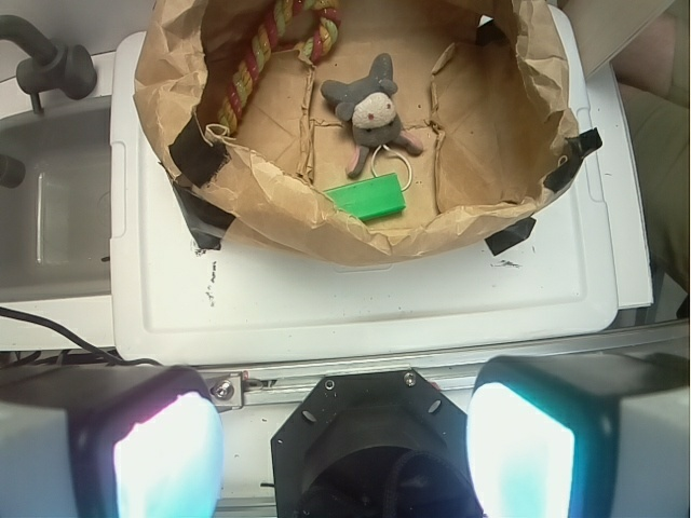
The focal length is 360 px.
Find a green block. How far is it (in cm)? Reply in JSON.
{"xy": [370, 199], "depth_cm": 27.5}
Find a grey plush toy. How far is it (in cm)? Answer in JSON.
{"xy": [363, 103], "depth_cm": 25.9}
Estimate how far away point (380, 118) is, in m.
0.259
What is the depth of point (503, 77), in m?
0.278
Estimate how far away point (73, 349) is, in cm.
28.8
